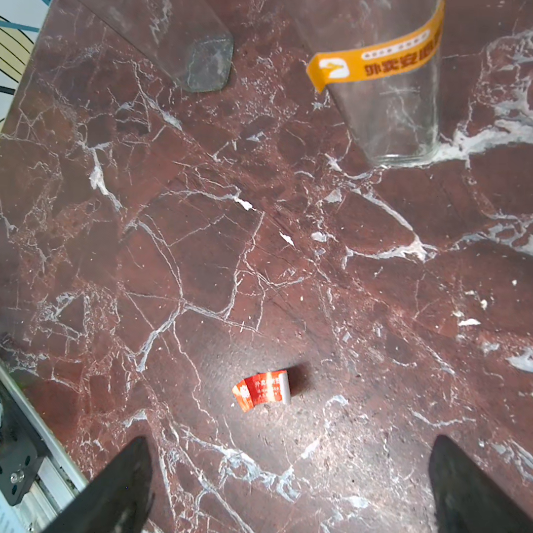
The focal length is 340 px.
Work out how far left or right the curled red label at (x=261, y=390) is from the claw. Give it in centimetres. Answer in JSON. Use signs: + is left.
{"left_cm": 2.3}

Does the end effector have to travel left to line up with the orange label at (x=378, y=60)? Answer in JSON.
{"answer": false}

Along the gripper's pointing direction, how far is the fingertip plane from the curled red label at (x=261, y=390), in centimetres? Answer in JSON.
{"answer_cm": 14.1}

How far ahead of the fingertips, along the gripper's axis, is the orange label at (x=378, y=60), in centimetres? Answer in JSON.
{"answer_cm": 9.7}

